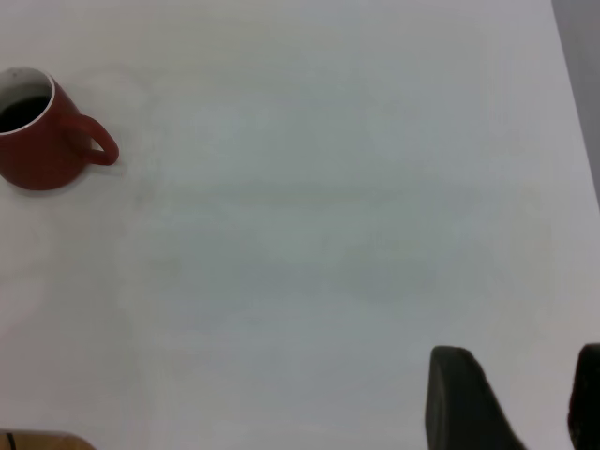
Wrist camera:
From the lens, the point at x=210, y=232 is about 21.3 in away.
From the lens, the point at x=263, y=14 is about 26.4 in away.
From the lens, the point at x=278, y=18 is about 26.3 in away.
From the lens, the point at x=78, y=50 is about 25.6 in away.
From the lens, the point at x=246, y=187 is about 22.1 in away.
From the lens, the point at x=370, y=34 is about 25.7 in away.
